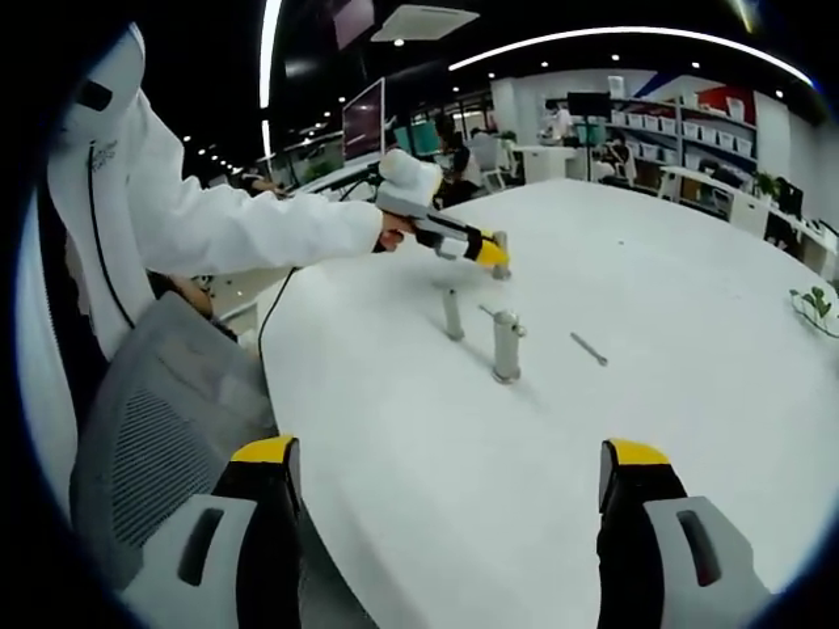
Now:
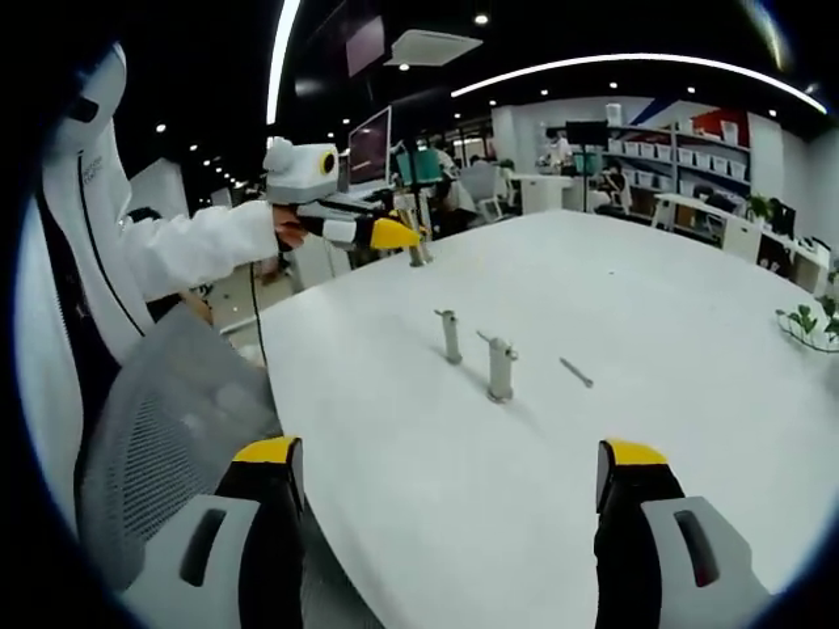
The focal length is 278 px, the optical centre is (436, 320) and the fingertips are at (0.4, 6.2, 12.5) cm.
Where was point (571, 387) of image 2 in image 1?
[583, 364]
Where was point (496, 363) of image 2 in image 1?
[501, 340]
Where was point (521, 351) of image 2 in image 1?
[528, 327]
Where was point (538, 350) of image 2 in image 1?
[547, 324]
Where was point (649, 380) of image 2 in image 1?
[664, 358]
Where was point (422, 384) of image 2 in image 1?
[422, 364]
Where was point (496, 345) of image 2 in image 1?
[501, 320]
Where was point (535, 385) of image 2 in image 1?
[543, 363]
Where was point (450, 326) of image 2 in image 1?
[450, 300]
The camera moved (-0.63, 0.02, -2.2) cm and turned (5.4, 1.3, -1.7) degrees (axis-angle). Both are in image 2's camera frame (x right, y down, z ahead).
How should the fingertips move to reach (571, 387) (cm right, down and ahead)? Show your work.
Same point in image 1: (583, 364)
Lens distortion: too large to triangulate
Depth ≈ 25.3 cm
Right of the camera ≈ 13.7 cm
Down from the camera ≈ 6.8 cm
From the fingertips = (right, down, depth) − fingertips = (13.7, 6.8, 25.3) − (0.4, 6.2, 12.5) = (13.3, 0.6, 12.8) cm
If I closed now, would that point be between the fingertips? no
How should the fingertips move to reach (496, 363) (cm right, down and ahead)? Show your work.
Same point in image 1: (501, 340)
Lens distortion: small
With the camera's turn undone = (501, 340) rotated by (-5.4, -1.3, 1.7) degrees = (494, 368)
Disparity in y = 368 − 363 = 5 px, too small to triangulate
Depth ≈ 23.5 cm
Right of the camera = (x − centre x) × depth / focal length = (496 − 436) × 23.5 / 278 = 5.1 cm
Down from the camera = (y − centre y) × depth / focal length = (363 − 320) × 23.5 / 278 = 3.6 cm
From the fingertips = (right, down, depth) − fingertips = (5.1, 3.6, 23.5) − (0.4, 6.2, 12.5) = (4.7, -2.6, 11.0) cm
If I closed now, would that point be between the fingertips? no
